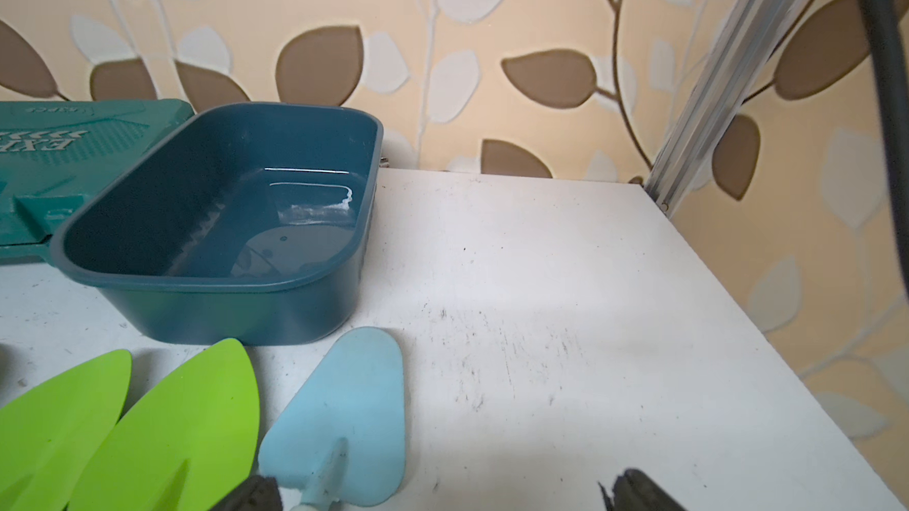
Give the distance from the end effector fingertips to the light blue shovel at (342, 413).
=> Measured from the fingertips, the light blue shovel at (342, 413) is 0.114 meters away.
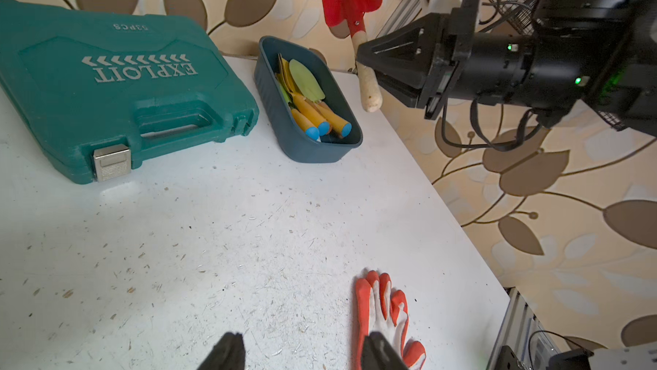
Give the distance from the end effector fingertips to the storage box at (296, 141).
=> Measured from the fingertips, the storage box at (296, 141) is 0.338 meters away.
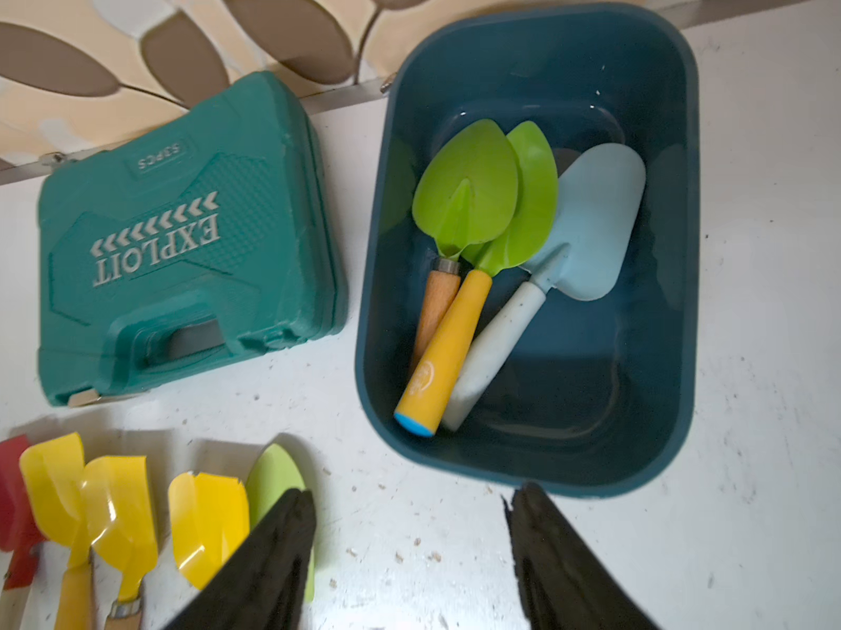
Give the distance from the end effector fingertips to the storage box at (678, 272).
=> Measured from the fingertips, the storage box at (678, 272) is 0.170 meters away.
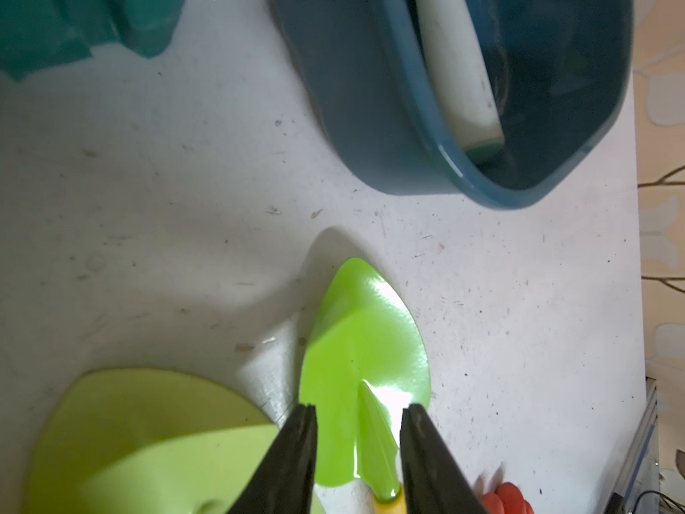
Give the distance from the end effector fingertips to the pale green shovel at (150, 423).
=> Measured from the fingertips, the pale green shovel at (150, 423) is 0.065 meters away.
